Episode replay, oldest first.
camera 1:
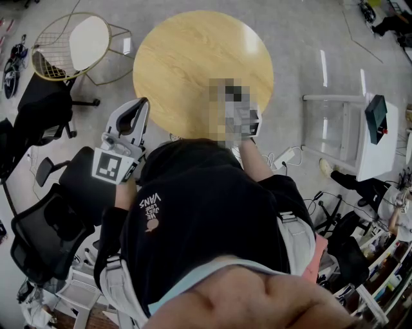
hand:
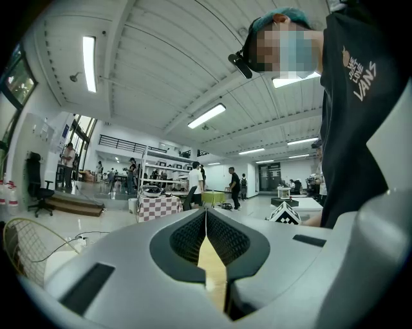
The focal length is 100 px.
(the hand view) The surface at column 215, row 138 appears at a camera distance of 4.2m.
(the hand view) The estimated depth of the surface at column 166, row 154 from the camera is 3.0m.
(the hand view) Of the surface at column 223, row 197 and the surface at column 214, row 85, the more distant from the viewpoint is the surface at column 223, row 197.
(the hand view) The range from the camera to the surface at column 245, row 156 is 5.2m.
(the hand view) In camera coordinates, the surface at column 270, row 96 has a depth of 1.7m.
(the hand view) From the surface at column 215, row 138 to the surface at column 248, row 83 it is 2.8m.
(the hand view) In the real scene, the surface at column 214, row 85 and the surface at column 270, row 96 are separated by 1.3m, point to point.
